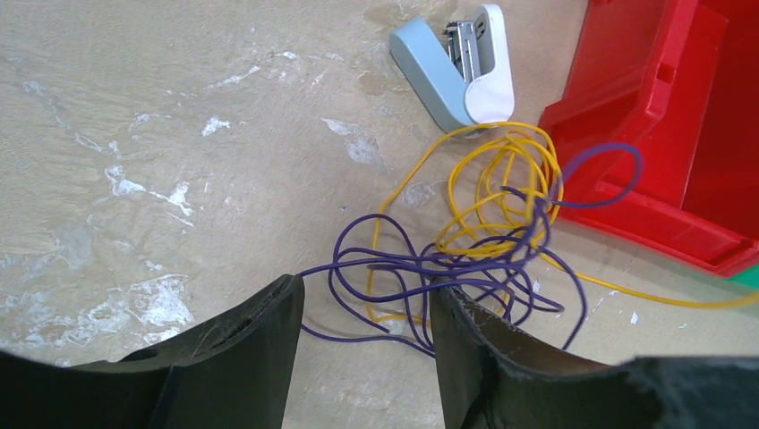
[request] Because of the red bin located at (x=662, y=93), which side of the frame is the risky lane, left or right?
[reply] right
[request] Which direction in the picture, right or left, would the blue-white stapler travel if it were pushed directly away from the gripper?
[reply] right
